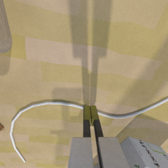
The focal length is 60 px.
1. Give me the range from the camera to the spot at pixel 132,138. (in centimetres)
Around 16.6 cm.
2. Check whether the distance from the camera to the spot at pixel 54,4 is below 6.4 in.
yes
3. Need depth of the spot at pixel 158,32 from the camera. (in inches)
Maybe 3.3 in.
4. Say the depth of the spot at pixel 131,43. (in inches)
3.5 in from the camera.
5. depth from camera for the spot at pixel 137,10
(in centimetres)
Around 7.5 cm.
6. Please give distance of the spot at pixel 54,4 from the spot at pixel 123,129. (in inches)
About 10.0 in, straight-line.
